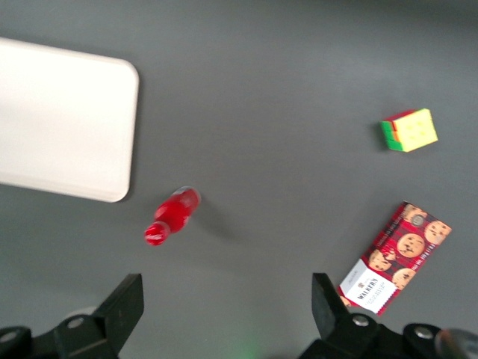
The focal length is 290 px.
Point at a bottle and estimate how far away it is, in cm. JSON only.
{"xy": [173, 213], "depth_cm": 44.6}
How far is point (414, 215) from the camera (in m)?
0.53
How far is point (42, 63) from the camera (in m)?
0.53
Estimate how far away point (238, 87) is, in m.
0.53
